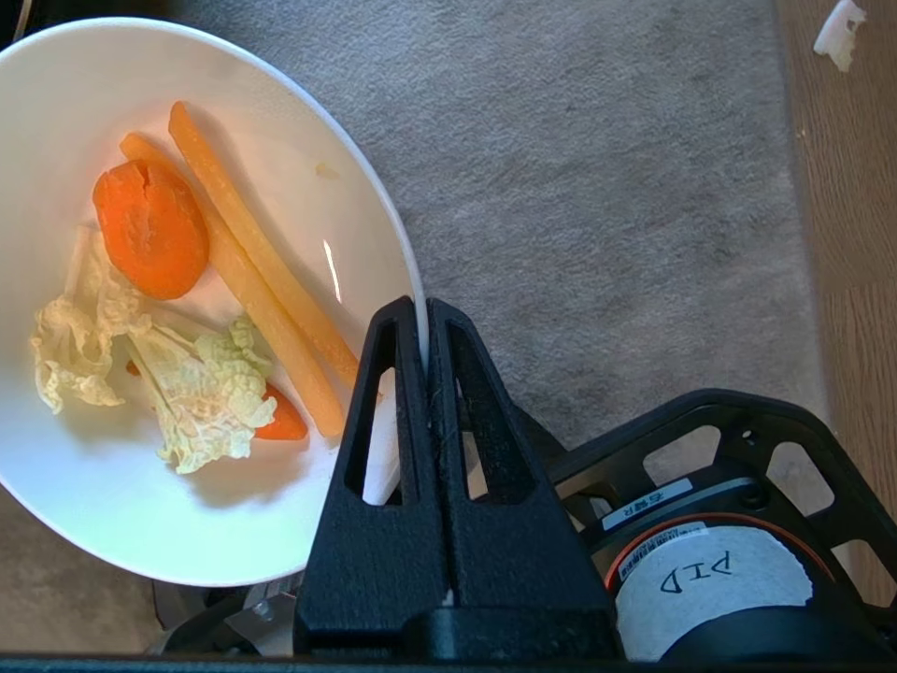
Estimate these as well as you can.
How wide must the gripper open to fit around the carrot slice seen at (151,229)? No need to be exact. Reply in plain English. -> From the image, the width of the carrot slice seen at (151,229) is estimated at 3 centimetres.
